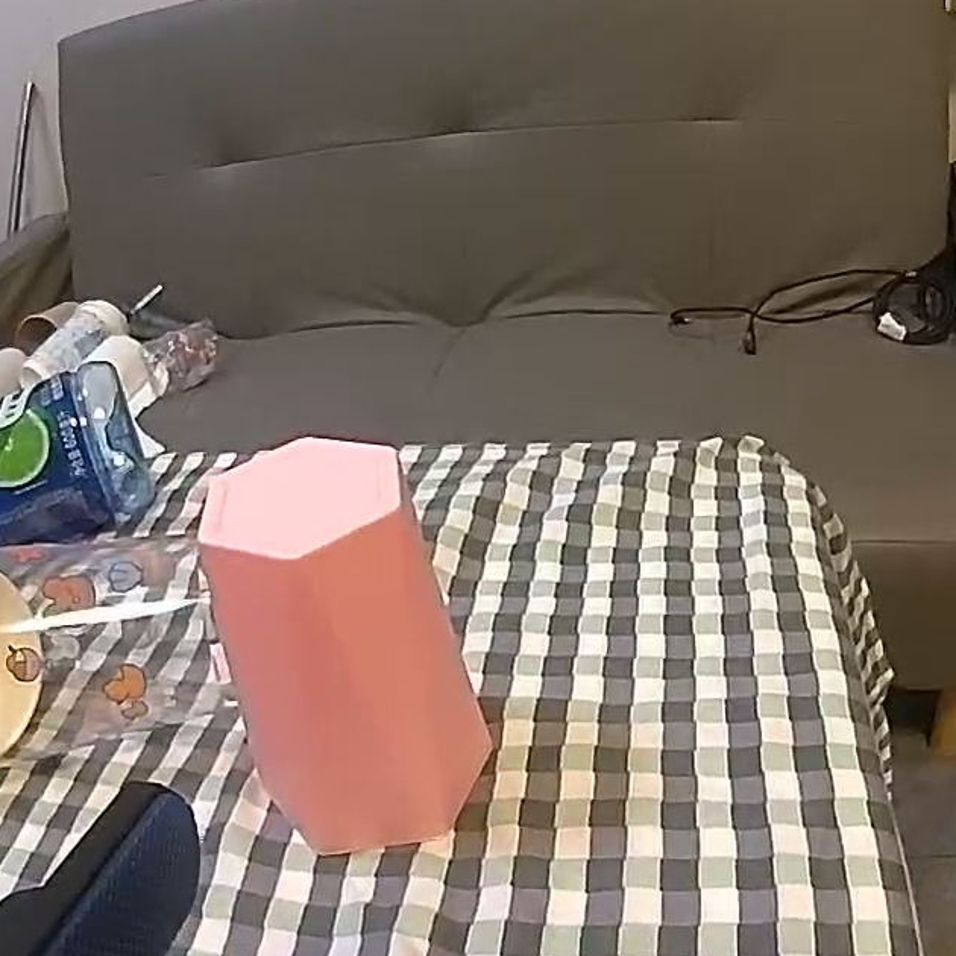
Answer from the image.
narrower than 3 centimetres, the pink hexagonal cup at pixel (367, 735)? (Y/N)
N.
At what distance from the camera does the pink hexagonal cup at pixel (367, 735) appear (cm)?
22.0
